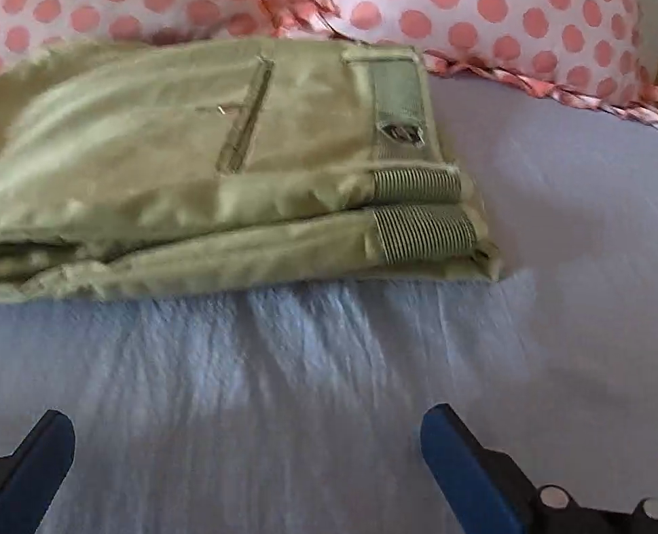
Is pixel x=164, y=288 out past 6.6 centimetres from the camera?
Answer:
yes
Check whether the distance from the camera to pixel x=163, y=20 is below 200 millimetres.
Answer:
no
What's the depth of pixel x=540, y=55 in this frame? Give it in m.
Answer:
Looking through the camera, pixel x=540, y=55 is about 0.324 metres away.
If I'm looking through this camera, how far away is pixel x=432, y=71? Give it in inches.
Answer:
In camera coordinates, pixel x=432, y=71 has a depth of 13.2 inches.
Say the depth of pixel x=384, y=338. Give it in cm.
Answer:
The depth of pixel x=384, y=338 is 14.1 centimetres.
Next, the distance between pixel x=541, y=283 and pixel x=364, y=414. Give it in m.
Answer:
The actual distance between pixel x=541, y=283 and pixel x=364, y=414 is close to 0.103 metres.
